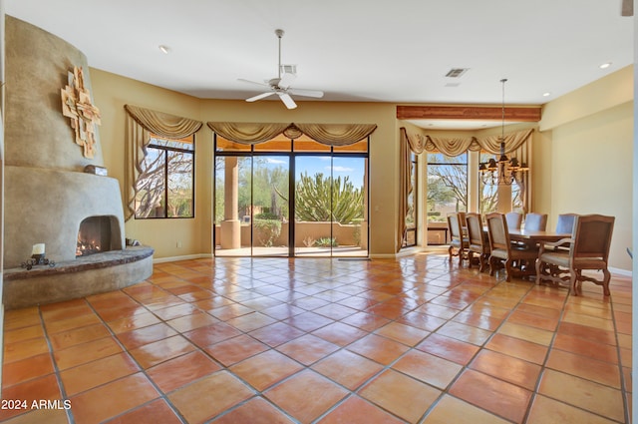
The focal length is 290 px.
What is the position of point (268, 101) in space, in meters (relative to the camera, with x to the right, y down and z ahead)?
(-1.08, -2.38, 6.33)

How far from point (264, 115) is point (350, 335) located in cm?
514

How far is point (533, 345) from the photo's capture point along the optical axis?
245 centimetres

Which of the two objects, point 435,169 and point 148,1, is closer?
point 148,1

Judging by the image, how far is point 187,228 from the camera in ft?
20.2

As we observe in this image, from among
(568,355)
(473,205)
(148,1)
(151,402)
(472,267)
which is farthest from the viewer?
(473,205)

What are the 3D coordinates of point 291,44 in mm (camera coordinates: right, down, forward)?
(-390, -2385, 4184)

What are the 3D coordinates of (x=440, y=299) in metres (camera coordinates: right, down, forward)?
(1.49, 1.08, 3.62)

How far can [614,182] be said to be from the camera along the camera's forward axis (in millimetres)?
5281

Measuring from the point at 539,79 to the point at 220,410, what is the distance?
6.80 meters

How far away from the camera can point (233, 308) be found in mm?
3268

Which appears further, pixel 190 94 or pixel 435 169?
pixel 435 169

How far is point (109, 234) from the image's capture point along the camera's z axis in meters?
4.70

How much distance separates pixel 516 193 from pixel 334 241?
472 cm

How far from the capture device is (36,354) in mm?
2246

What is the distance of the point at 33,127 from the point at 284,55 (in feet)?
11.2

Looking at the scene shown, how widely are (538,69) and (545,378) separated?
16.5 feet

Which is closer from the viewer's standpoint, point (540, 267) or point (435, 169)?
point (540, 267)

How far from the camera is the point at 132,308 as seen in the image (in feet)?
10.6

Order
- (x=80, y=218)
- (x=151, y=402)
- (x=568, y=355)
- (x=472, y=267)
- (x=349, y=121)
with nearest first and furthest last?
(x=151, y=402) → (x=568, y=355) → (x=80, y=218) → (x=472, y=267) → (x=349, y=121)

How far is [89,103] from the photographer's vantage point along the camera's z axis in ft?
14.3

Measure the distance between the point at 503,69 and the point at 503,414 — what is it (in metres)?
5.24

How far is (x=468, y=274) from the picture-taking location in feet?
16.3
